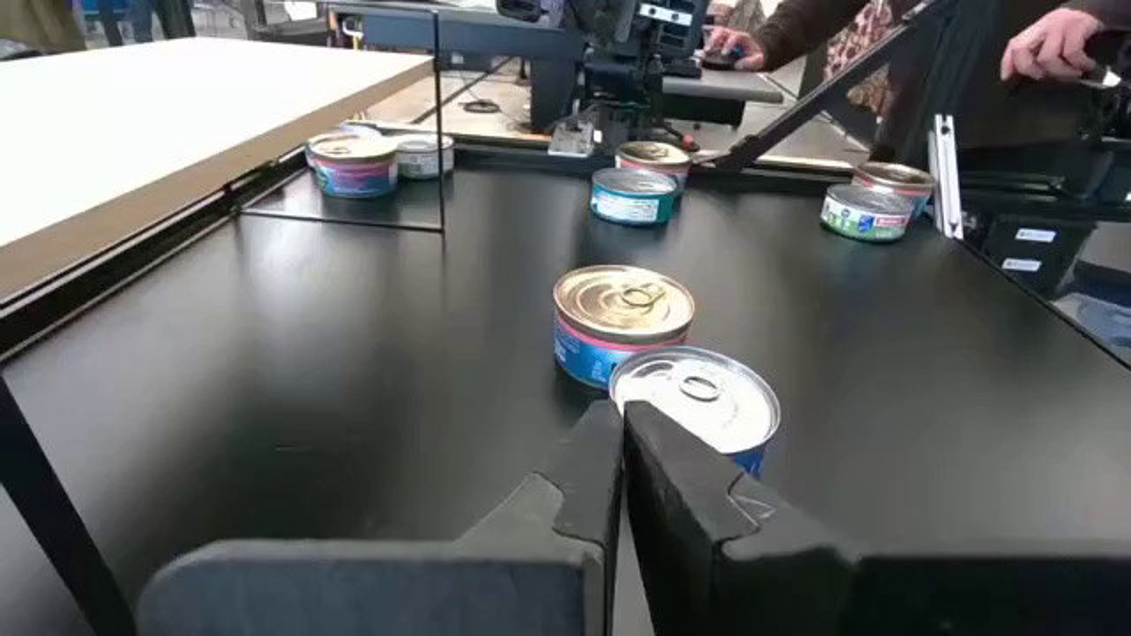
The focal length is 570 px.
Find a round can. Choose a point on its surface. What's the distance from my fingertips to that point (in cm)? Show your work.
Where the fingertips would meet: pixel (623, 423), depth ~ 11.0 cm
Round can: pixel (697, 386), depth ~ 29.9 cm
Ahead = object depth - fingertip depth = 29.9 - 11.0 = 18.9 cm
Right of the fingertips ~ 5.6 cm
Down from the fingertips ~ 1.3 cm
Straight-line distance = sqrt(ahead**2 + right**2 + down**2) = sqrt(18.9**2 + 5.6**2 + 1.3**2) = 19.8 cm
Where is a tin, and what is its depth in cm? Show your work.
Pixel: (633, 193)
Edges: (592, 192), (673, 201)
Apparent size = sqrt((673 - 592)**2 + (201 - 192)**2) = 81 px
Actual size ~ 8.2 cm
Depth = focal length * actual size / apparent size = 570 * 8.2 / 81 = 57.7 cm
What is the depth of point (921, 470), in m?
0.30
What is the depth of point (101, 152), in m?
0.20
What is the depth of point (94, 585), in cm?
19.7
